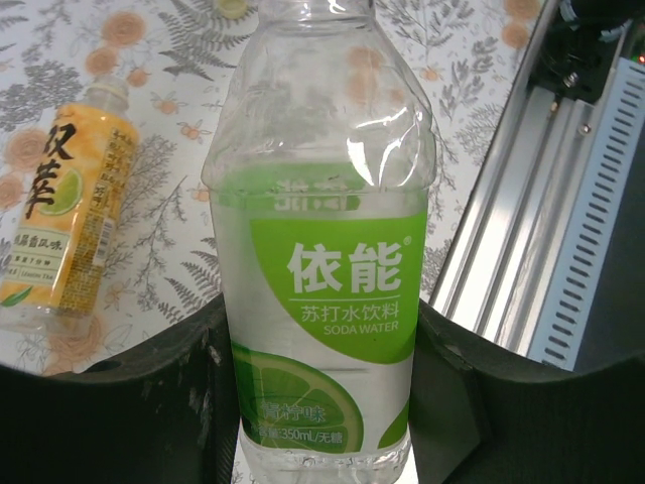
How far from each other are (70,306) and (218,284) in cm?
10.8

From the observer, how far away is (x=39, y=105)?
362 millimetres

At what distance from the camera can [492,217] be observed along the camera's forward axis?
0.358 meters

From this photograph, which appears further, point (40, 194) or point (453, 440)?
point (40, 194)

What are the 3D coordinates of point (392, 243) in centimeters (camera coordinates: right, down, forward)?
(1.6, 0.0, 8.8)

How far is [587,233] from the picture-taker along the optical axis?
359 millimetres

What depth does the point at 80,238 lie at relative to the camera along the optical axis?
283 mm

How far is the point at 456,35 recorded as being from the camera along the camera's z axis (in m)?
0.401

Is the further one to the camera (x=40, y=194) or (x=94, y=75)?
(x=94, y=75)

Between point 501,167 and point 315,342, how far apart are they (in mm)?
337

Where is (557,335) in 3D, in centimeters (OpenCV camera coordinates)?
(20.6, 8.0, 33.7)

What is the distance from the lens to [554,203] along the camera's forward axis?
0.364 meters

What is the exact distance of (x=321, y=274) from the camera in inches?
3.51

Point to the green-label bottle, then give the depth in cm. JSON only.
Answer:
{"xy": [320, 201], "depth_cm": 8.3}

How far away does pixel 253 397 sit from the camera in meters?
0.108

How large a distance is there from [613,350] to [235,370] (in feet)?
1.186

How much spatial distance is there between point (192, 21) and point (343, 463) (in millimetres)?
418

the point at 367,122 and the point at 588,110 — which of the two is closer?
the point at 367,122
